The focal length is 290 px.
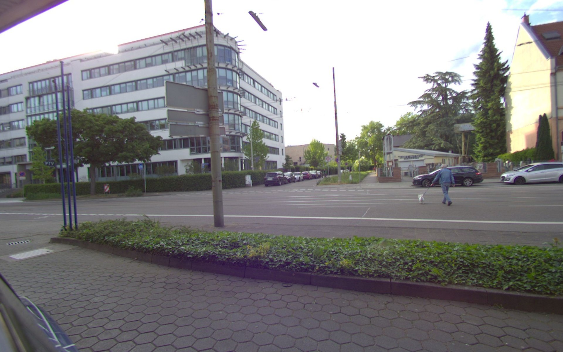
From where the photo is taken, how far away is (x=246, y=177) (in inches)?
1346

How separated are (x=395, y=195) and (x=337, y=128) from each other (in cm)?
1465

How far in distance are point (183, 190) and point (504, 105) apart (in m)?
41.4

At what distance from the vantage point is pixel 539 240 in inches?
236

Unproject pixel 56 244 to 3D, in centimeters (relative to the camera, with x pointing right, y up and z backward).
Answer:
(-570, -175, -757)

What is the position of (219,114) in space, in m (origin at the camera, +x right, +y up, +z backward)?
(-1.92, 1.97, -9.79)

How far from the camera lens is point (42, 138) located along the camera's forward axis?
33515 millimetres

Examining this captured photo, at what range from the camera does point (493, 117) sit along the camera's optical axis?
1491 inches

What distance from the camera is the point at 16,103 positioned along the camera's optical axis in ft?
175

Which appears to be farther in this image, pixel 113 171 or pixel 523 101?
pixel 113 171

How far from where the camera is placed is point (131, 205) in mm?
20445

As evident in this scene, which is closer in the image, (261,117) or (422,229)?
(422,229)

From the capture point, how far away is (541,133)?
2647 cm

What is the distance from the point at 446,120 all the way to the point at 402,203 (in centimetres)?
6870

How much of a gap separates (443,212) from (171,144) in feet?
143

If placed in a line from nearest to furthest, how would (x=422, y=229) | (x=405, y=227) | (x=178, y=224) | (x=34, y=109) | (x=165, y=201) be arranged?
(x=422, y=229), (x=405, y=227), (x=178, y=224), (x=165, y=201), (x=34, y=109)

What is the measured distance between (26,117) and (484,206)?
224ft

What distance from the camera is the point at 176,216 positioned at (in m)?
13.5

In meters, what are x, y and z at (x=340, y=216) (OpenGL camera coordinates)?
(2.38, -1.50, -11.01)

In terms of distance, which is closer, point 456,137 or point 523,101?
point 523,101

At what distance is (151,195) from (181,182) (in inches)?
134

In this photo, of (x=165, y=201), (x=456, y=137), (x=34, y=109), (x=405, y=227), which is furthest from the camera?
(x=456, y=137)

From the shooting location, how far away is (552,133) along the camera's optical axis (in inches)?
1041
